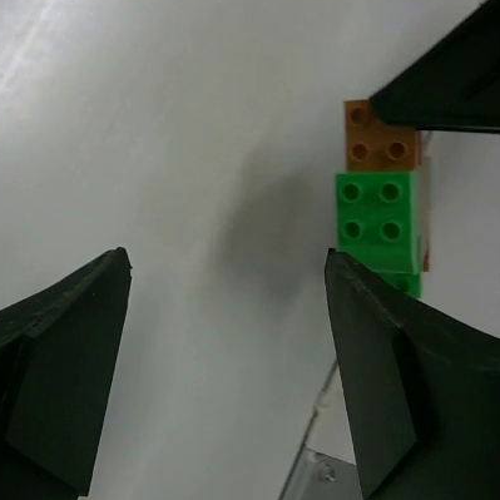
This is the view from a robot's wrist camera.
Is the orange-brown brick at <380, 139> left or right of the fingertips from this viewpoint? Right
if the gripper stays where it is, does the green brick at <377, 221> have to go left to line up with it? Yes
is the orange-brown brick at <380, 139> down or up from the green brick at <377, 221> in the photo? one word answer Up
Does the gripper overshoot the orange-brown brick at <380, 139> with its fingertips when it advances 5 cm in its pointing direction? No
